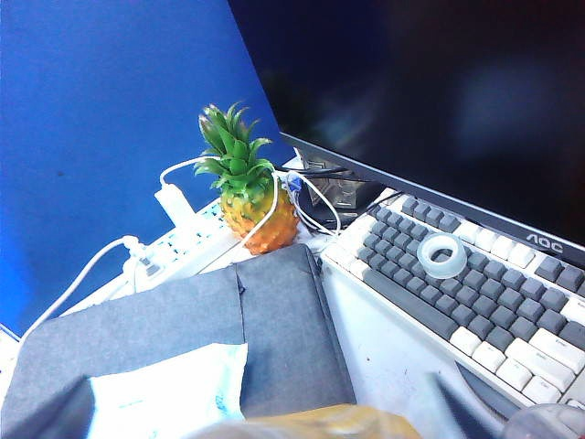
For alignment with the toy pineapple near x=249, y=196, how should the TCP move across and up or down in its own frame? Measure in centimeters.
left 6.1 cm, then down 17.4 cm
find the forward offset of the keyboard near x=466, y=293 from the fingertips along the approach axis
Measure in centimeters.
25.5 cm
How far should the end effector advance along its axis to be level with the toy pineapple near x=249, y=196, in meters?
0.407 m
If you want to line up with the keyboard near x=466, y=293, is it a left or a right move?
right
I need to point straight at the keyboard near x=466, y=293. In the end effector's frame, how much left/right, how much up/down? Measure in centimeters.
right 17.1 cm, then down 19.7 cm
